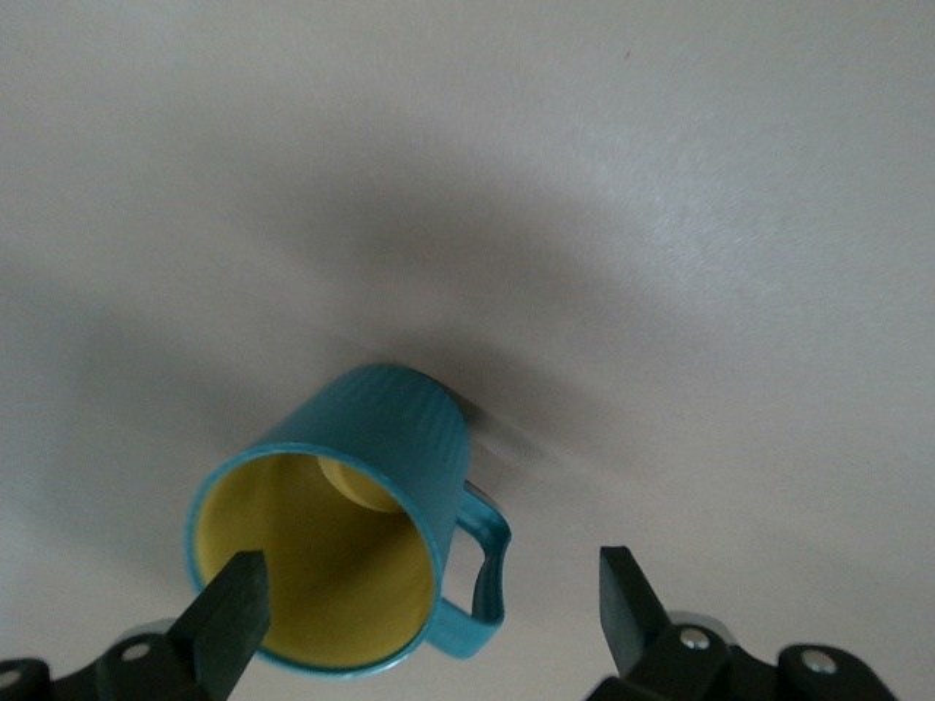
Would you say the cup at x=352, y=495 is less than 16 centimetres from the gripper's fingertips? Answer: yes
